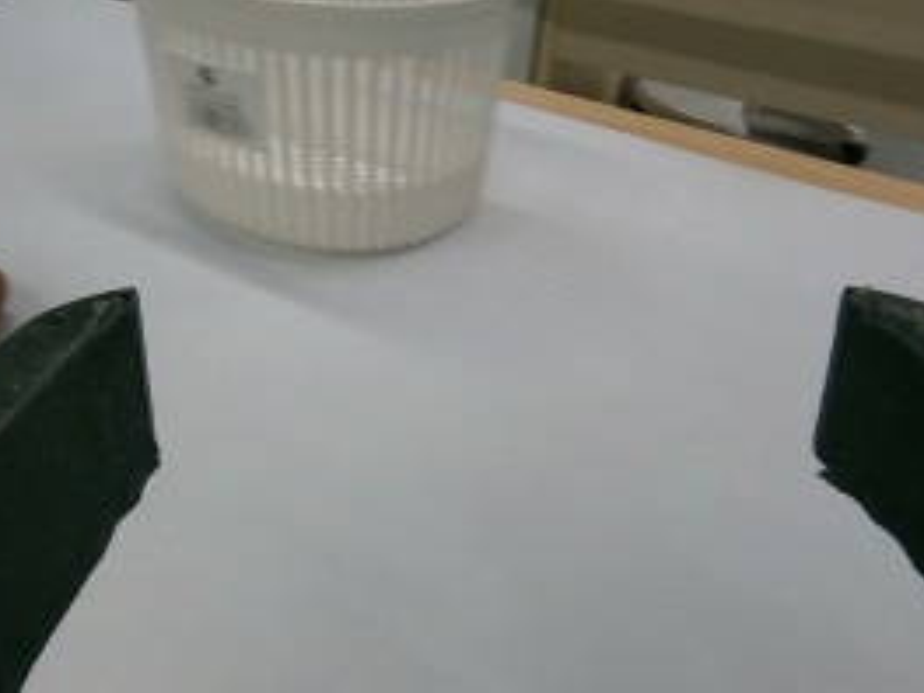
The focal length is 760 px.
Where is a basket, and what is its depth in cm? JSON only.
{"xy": [323, 36], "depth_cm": 25.1}
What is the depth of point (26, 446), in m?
0.068
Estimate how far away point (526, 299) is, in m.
0.289
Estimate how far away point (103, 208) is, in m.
0.330
